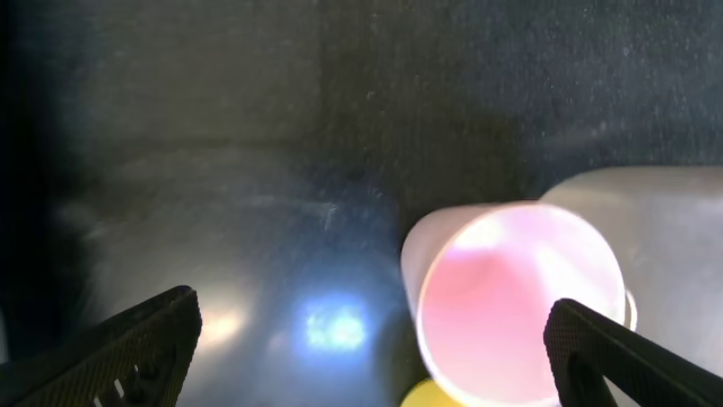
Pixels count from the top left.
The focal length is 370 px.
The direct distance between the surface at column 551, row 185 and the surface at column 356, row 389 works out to 17 centimetres.
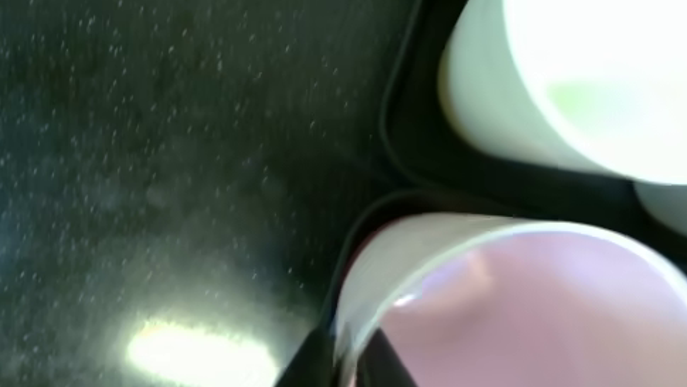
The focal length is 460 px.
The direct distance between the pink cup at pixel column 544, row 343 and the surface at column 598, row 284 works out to 3 centimetres.
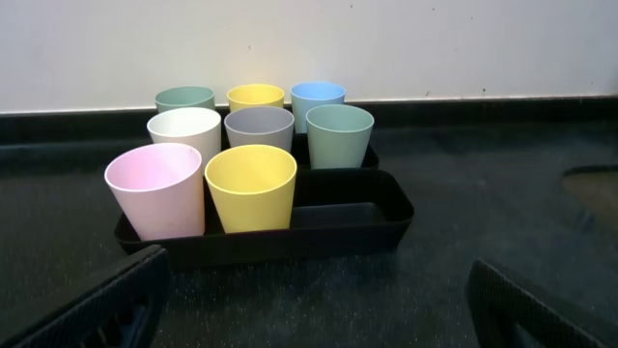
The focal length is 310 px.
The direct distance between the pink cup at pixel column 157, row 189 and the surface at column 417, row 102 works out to 43 centimetres.
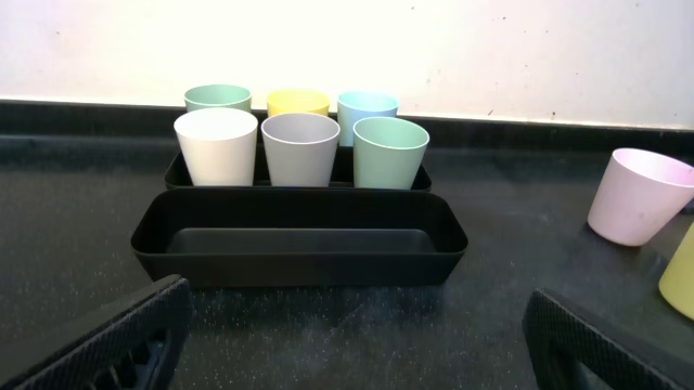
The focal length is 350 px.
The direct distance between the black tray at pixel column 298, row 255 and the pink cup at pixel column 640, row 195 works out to 35 centimetres.
